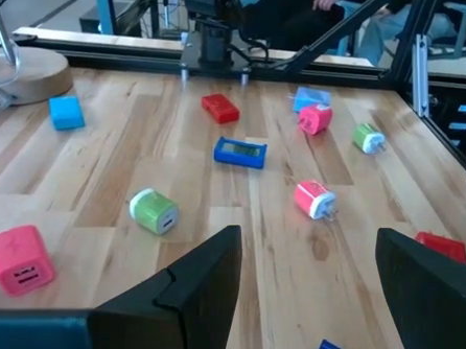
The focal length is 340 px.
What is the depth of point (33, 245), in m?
0.258
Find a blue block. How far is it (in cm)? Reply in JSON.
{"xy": [66, 116], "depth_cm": 43.3}
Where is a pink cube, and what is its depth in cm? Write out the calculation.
Location: (18, 252)
Edges: (9, 230), (31, 290)
Span in the image = √((31 − 9)² + (290 − 230)²) = 64 px
Real span ≈ 5.0 cm
Depth = focal length × real span ÷ span in the image = 340 × 5.0 ÷ 64 = 26.6 cm
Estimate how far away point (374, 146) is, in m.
0.481
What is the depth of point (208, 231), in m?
0.336
